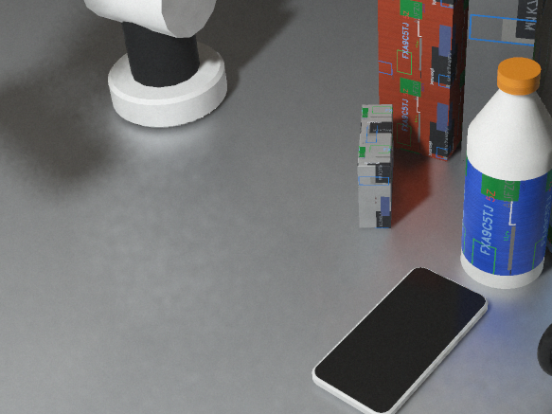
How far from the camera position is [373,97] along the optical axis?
1041mm

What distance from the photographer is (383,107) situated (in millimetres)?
904

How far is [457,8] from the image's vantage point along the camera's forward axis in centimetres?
85.3

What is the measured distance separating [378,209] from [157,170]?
0.764 ft

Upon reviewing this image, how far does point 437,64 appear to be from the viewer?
0.886 m

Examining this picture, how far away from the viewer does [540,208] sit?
771 mm

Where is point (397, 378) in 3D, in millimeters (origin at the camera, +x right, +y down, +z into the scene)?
(90, 127, 747)

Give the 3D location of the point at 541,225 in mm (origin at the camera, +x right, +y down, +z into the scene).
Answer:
(207, 14, 784)

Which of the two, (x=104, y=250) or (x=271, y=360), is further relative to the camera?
(x=104, y=250)

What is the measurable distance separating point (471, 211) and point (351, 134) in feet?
0.765

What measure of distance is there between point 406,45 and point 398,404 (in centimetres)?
33.0

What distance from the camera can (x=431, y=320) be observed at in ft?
2.585

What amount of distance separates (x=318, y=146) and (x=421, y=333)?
269mm

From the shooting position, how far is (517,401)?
0.733m

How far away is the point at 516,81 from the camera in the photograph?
2.334ft

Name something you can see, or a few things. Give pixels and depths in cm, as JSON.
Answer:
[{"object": "phone", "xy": [400, 343], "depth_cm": 77.2}, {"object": "box", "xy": [423, 51], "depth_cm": 88.5}]
